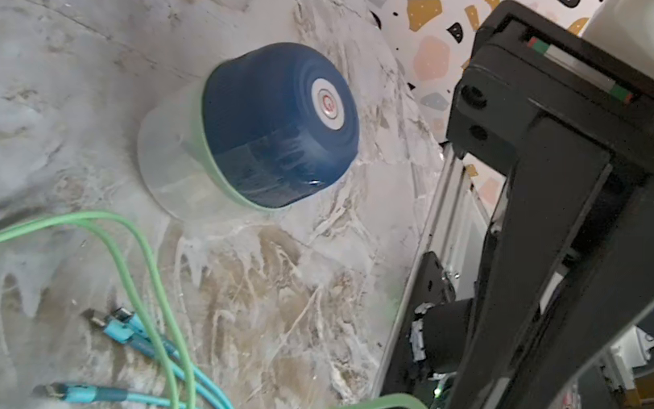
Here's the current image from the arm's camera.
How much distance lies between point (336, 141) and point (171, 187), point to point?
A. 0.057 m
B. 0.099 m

B. 0.099 m

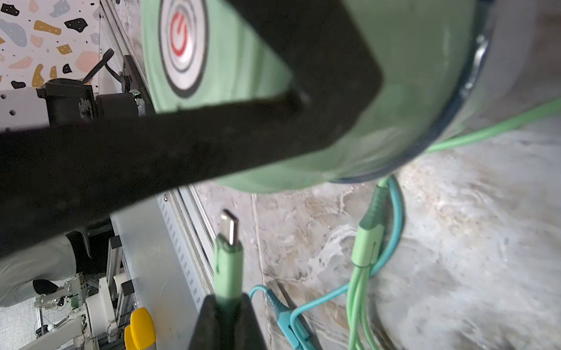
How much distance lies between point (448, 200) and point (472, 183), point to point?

0.012 m

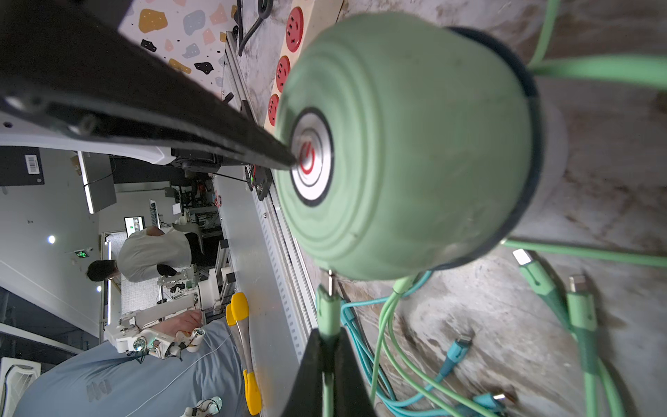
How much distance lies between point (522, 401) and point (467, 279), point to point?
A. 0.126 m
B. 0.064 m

B. 0.064 m

